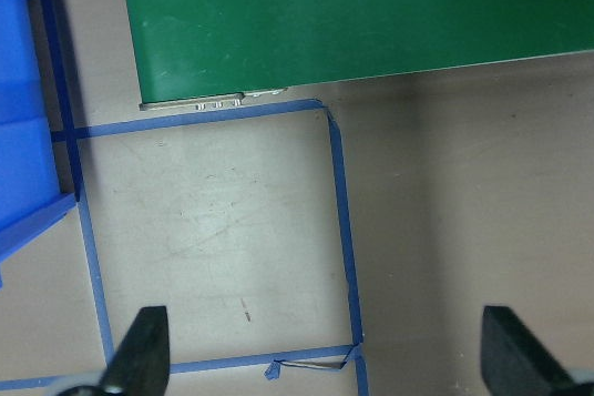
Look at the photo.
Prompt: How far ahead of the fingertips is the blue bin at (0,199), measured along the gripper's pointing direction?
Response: 0.212 m

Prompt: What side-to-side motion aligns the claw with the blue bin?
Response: Left by 0.225 m

